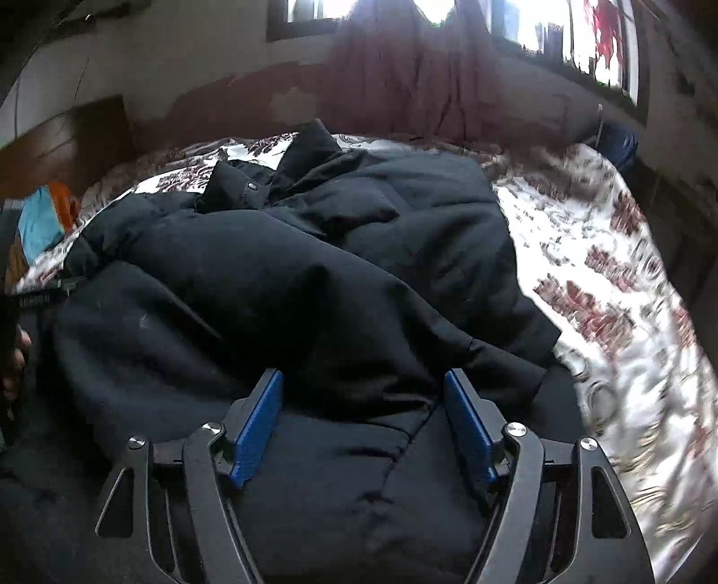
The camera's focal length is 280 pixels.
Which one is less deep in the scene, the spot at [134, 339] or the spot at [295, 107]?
The spot at [134, 339].
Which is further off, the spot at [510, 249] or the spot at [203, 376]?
The spot at [510, 249].
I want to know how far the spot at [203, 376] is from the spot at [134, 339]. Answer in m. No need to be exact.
0.04m.
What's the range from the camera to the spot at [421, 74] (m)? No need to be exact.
0.71m.
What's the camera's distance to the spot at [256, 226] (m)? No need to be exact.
0.13m.
